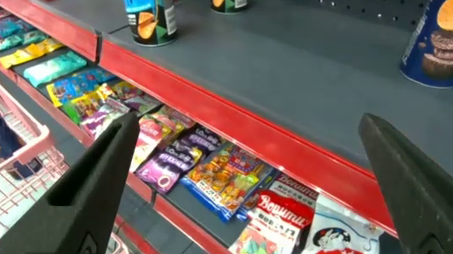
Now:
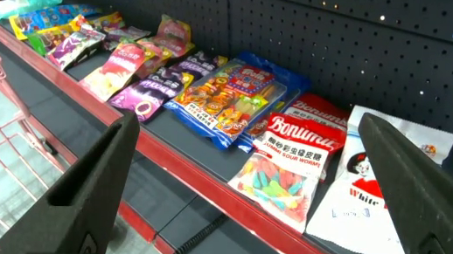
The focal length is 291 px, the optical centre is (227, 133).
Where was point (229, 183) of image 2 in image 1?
[230, 249]
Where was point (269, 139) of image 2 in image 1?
[259, 215]
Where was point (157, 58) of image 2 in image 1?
[172, 133]
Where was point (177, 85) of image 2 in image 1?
[188, 158]
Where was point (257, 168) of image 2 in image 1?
[250, 238]
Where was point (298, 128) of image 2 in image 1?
[280, 207]
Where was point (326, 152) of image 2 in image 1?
[298, 229]
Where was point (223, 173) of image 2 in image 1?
[226, 240]
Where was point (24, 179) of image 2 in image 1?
hidden
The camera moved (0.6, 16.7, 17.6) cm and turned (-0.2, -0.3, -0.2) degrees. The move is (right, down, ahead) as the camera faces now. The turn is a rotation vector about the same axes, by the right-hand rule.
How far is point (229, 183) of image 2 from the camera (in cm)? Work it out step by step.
In image 1: (230, 249)
Lens distortion: small
Corrected for the turn = (230, 249) rotated by (0.2, 0.3, 0.2) degrees = (231, 248)
Parallax in y = 248 - 183 = 65 px
Pixels from centre = 248 - 133 = 115 px
Depth = (focal length · move down - pixels from centre · move ahead) / parallax = (291 · 16.7 - 115 · 17.6) / 65 = (4859.7 - 2024) / 65 = 2835.7 / 65 = 43.6 cm
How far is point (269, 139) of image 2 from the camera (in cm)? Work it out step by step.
In image 1: (259, 215)
Lens distortion: small
Corrected for the turn = (259, 215) rotated by (0.2, 0.3, 0.2) degrees = (260, 214)
Parallax in y = 214 - 139 = 75 px
Pixels from centre = 214 - 133 = 81 px
Depth = (focal length · move down - pixels from centre · move ahead) / parallax = (291 · 16.7 - 81 · 17.6) / 75 = (4859.7 - 1425.6) / 75 = 3434.1 / 75 = 45.8 cm
